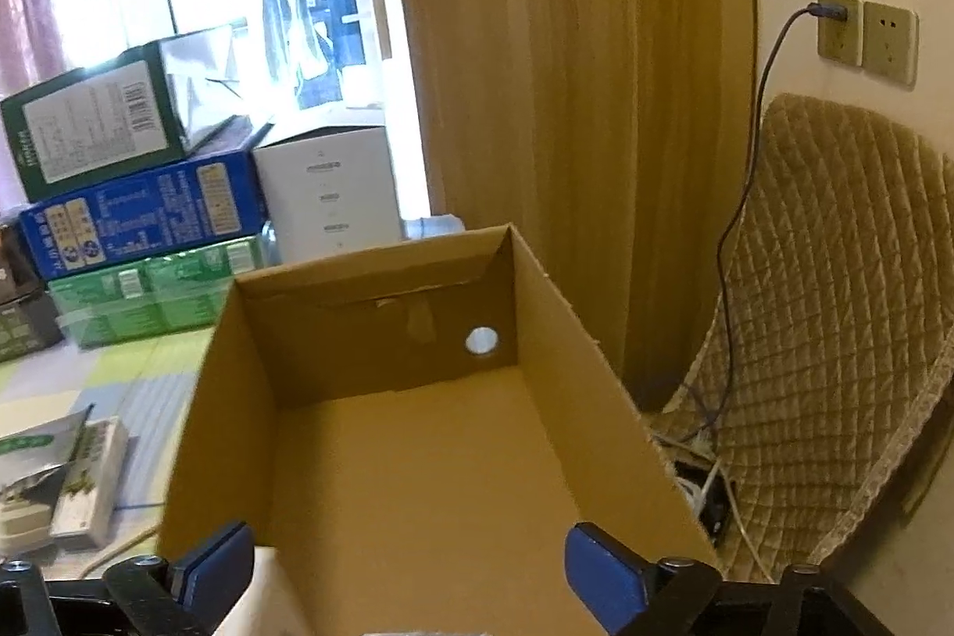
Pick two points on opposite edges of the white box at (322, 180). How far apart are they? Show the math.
Physical size ≈ 13.0 cm
Endpoints: (263, 192), (392, 167)
Size in pixels = √((392 - 263)² + (192 - 167)²) = 131 px
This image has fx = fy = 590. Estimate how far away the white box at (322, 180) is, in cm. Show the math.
Depth = focal length × physical size / size in pixels = 590 × 13.0 / 131 = 58.5 cm
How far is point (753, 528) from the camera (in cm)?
69.2
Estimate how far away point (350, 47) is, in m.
1.82
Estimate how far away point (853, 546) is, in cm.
60.1
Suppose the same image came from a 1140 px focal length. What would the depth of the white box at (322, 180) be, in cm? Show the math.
Depth = focal length × physical size / size in pixels = 1140 × 13.0 / 131 = 113.1 cm
